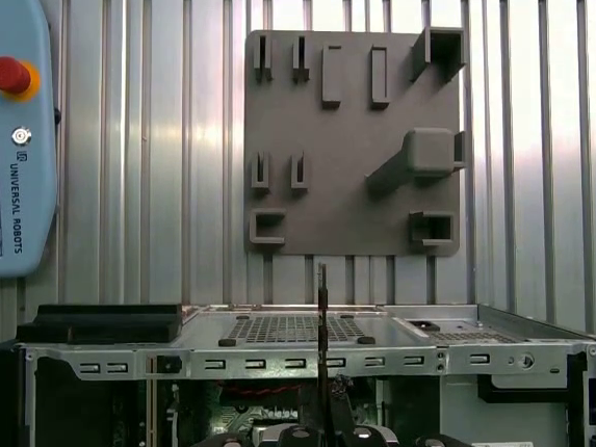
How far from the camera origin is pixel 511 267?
40.1 cm

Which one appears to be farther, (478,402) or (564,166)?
(564,166)

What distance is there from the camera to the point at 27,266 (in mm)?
356

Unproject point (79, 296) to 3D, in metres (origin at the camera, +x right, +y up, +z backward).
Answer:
(-0.209, -0.070, -0.388)

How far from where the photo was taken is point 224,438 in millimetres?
107

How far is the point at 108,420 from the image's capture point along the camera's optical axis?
364mm

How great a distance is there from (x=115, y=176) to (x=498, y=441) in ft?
1.24

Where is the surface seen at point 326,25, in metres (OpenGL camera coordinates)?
(0.028, 0.196, -0.412)

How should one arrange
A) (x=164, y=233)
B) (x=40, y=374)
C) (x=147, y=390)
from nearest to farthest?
(x=40, y=374), (x=147, y=390), (x=164, y=233)

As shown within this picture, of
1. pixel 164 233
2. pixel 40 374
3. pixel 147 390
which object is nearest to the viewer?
pixel 40 374

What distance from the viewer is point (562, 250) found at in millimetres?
403

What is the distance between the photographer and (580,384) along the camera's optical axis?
23.3 cm

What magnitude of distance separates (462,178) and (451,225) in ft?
0.23

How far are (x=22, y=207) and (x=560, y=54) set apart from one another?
0.53 metres

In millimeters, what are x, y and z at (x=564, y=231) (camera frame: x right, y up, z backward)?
(263, -8, -404)

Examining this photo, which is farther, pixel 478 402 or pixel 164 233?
pixel 164 233

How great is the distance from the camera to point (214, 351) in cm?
22.3

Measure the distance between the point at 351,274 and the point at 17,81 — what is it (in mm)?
338

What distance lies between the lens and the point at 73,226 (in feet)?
1.29

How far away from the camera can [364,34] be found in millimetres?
404

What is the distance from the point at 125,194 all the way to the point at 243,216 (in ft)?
0.38

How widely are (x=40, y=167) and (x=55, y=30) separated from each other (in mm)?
145

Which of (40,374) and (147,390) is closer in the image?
(40,374)
